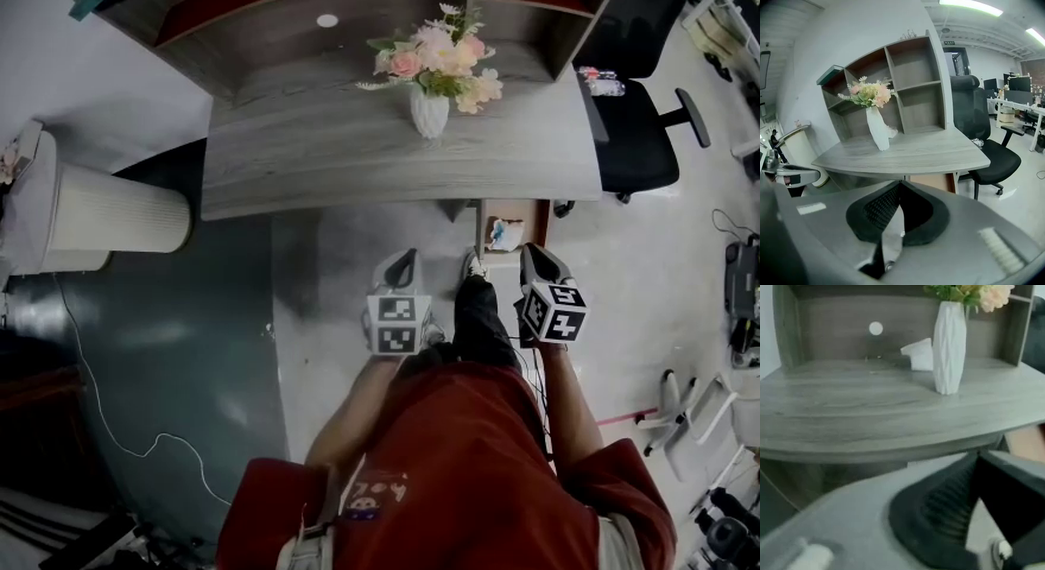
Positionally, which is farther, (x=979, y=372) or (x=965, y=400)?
(x=979, y=372)

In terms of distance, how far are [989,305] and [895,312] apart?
1.389 ft

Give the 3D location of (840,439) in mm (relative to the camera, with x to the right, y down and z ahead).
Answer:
(-110, 24, 308)

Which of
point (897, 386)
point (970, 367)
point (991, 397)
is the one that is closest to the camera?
point (991, 397)

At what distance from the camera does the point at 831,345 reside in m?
0.61

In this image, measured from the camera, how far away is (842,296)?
0.49 metres

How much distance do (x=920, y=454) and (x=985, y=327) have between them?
58.6 centimetres

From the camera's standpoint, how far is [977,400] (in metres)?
0.35

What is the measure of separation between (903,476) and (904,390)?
348 millimetres

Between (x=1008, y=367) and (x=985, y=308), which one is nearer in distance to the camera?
(x=985, y=308)

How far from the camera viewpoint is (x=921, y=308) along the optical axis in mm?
497

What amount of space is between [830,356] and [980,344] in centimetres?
65.2

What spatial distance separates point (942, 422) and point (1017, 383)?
0.32 m

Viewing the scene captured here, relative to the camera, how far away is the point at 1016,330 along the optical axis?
433mm

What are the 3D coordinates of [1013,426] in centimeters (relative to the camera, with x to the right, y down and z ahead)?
(21.5, 1.2, 26.9)

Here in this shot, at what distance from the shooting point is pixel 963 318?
256mm

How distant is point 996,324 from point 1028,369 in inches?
10.25

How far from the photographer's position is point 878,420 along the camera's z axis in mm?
338

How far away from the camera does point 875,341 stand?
59.2cm

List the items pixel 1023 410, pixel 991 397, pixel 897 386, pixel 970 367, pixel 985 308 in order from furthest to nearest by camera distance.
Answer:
1. pixel 970 367
2. pixel 897 386
3. pixel 991 397
4. pixel 1023 410
5. pixel 985 308

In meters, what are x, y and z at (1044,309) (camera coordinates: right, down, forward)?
(0.975, -0.829, 0.590)

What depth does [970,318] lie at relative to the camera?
49.9cm

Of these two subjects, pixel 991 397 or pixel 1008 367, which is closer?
pixel 991 397
